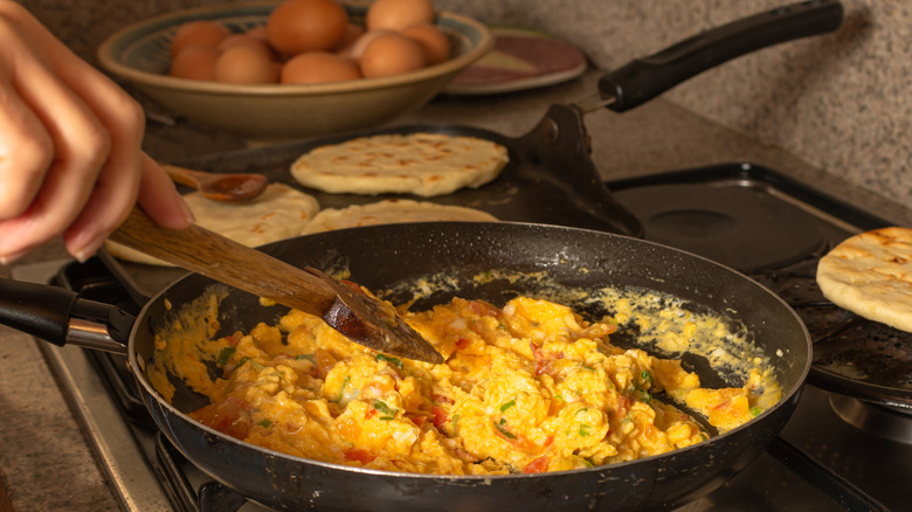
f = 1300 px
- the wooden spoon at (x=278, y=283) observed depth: 0.537 m
